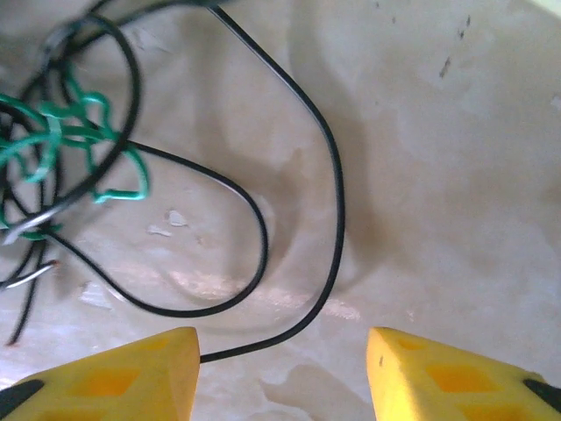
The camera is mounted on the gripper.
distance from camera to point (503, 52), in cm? 11.9 cm
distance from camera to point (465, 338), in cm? 13.9 cm
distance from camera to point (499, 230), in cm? 13.0 cm
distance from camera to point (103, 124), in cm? 13.8 cm
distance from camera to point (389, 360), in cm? 7.6 cm
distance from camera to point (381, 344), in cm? 8.1 cm
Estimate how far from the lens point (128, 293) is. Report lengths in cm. 15.7 cm
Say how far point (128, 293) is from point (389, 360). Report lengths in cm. 12.4 cm
